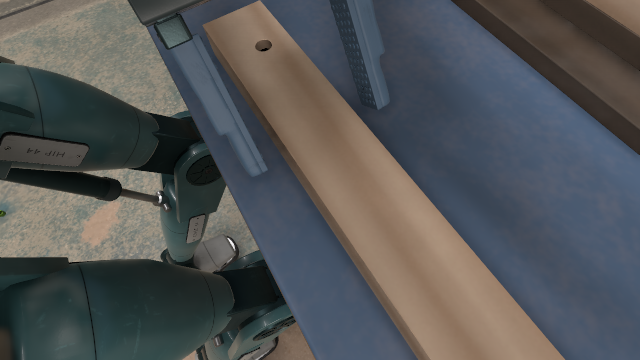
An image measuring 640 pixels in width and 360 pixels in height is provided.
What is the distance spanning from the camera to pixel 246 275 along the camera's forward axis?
417 mm

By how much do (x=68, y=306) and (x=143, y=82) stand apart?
1.231 meters

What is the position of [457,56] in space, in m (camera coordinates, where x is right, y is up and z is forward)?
(0.099, 0.089, 0.246)

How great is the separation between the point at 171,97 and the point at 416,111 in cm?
120.9

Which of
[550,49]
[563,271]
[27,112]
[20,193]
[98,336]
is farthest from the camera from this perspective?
[20,193]

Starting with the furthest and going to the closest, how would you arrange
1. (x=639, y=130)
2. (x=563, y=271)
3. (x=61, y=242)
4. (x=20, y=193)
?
(x=20, y=193) > (x=61, y=242) > (x=639, y=130) > (x=563, y=271)

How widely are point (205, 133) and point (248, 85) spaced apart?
0.045 metres

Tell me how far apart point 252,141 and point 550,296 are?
0.170 meters

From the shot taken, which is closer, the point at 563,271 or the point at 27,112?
the point at 563,271

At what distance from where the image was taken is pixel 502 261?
0.179 metres

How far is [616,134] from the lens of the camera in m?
0.208

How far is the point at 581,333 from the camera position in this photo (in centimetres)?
16.2

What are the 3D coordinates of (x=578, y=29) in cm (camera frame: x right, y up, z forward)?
(17.6, 10.3, 23.3)

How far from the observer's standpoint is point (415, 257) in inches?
6.16

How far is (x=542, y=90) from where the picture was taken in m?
0.228

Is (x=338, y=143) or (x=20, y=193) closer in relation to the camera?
(x=338, y=143)

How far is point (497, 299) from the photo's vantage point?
0.147m

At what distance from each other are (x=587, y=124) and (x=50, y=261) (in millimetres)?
391

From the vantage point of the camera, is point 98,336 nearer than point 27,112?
Yes

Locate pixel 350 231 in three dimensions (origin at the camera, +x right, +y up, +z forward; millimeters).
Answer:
(15, -25, 164)

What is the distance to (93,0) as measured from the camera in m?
1.521

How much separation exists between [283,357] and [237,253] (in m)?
0.293

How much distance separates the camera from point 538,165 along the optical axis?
20.3cm
